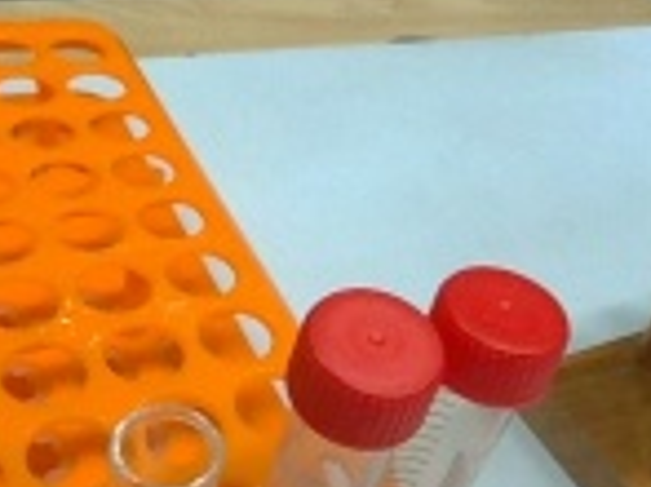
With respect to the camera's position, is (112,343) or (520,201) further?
(520,201)

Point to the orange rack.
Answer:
[11,219]

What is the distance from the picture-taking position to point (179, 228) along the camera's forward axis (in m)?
0.265

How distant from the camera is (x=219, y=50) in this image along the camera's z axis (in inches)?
18.74

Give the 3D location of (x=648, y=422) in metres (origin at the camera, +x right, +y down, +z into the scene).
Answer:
(0.096, 0.053, 0.286)

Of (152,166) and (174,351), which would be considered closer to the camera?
(174,351)

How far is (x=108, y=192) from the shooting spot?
0.261 meters

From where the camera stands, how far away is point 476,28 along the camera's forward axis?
56.6 centimetres

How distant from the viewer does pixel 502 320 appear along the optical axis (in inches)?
5.57

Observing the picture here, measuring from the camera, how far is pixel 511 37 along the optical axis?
20.41 inches

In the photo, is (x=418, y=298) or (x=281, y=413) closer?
(x=281, y=413)

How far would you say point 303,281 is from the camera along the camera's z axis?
32.5 cm

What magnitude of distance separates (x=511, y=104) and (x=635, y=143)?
0.203 ft

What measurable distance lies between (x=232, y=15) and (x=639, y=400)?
31.3 centimetres

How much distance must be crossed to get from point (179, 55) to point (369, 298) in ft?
1.149

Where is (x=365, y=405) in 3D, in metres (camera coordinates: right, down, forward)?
(0.005, 0.021, 0.126)

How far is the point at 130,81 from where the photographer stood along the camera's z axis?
1.009 feet

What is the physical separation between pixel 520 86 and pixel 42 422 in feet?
1.107
